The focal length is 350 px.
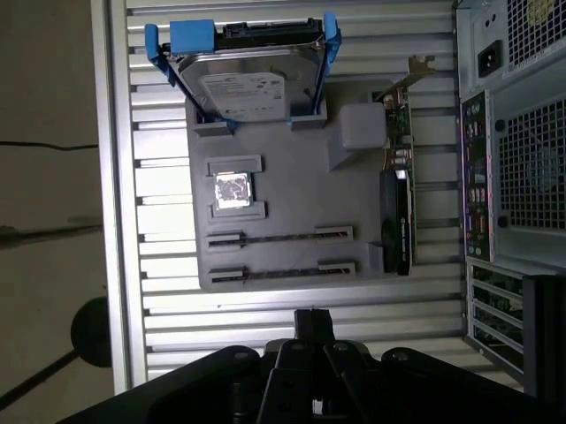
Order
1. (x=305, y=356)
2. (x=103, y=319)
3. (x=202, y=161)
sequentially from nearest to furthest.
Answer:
(x=305, y=356), (x=202, y=161), (x=103, y=319)

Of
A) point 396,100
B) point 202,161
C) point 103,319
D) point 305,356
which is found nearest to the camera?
point 305,356

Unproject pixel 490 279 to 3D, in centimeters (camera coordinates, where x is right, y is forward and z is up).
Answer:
(19.1, 31.9, -5.9)

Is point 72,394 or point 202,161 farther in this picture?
point 72,394

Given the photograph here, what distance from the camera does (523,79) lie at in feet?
0.869

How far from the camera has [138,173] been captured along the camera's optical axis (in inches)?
14.44

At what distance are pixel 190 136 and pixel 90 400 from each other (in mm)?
1267

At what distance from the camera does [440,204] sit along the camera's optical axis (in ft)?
1.210

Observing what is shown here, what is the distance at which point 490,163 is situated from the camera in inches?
12.17

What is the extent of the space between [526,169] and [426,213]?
0.373 ft

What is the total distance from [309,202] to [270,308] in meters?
0.119

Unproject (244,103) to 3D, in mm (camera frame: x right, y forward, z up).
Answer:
(-33, 298, 96)

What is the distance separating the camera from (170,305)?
14.57 inches

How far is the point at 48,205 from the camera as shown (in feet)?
3.939

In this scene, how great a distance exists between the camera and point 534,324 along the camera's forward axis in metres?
0.236

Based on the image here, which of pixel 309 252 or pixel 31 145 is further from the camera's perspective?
pixel 31 145

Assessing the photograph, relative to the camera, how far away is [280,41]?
21.0 centimetres

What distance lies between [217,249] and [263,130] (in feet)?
0.425

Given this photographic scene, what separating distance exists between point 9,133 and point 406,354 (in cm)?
150.2

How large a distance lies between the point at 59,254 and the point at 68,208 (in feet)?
0.541

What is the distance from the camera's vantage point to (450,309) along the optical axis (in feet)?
1.214

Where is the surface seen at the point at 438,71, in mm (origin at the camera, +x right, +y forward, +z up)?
(163, 364, 152)

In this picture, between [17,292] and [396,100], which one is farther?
[17,292]
